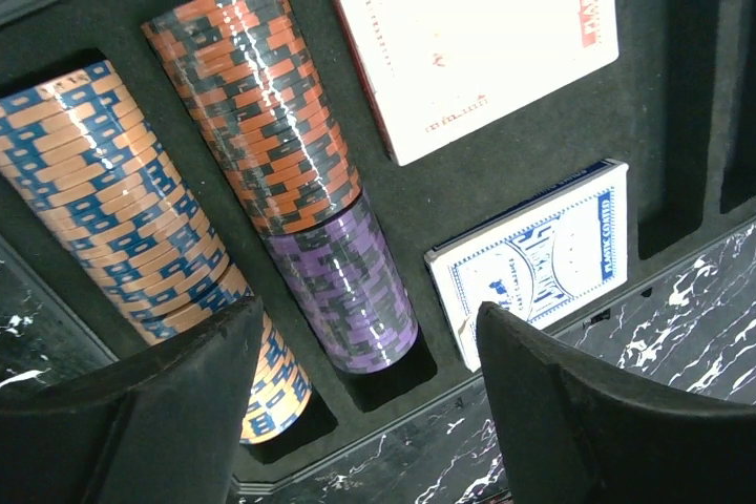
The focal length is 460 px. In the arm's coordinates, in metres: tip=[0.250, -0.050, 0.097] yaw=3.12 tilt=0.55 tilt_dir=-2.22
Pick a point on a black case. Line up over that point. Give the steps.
Black case: at (692, 109)
Where the gripper would land: (358, 297)
Offset right in the image ~ 0.166 m
Offset up in the image ~ 0.055 m
Image right, in the arm's axes = (cos(yaw), sin(yaw)) = (cos(3.12), sin(3.12)) = (-1.000, 0.022)
Image up, in the arm's axes = (-sin(yaw), cos(yaw)) = (-0.022, -1.000)
Move = offset right * image right + offset up * image up = 0.166 * (-1.000, 0.022) + 0.055 * (-0.022, -1.000) = (-0.167, -0.051) m
New position = tip + move = (0.250, -0.050) + (-0.167, -0.051) = (0.083, -0.101) m
Distance to move = sqrt((-0.167)**2 + (-0.051)**2) = 0.175 m
Lined up already (within 0.02 m)? 0.175 >= 0.02, so no
